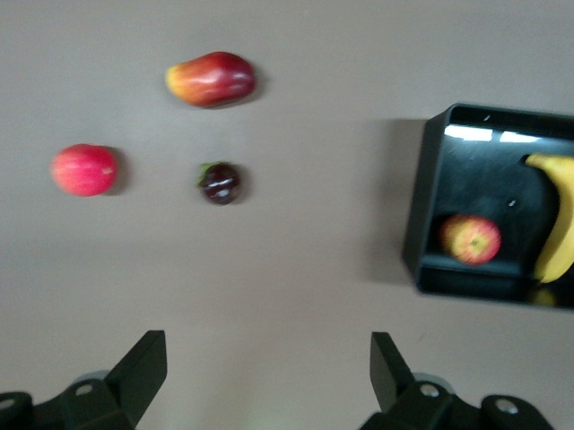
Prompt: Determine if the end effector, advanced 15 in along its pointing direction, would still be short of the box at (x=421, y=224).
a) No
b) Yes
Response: a) No

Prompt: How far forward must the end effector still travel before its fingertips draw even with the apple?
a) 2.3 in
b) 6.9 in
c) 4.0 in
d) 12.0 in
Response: d) 12.0 in

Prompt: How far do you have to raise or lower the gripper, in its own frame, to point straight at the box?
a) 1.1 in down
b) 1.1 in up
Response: b) 1.1 in up

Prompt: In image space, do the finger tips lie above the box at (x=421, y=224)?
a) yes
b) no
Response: b) no

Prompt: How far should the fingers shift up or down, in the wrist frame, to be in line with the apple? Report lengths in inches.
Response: 0.3 in up

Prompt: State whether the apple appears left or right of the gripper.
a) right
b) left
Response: a) right

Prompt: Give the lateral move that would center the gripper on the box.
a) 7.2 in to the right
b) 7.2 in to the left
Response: a) 7.2 in to the right

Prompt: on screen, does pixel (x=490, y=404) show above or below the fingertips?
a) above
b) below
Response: b) below

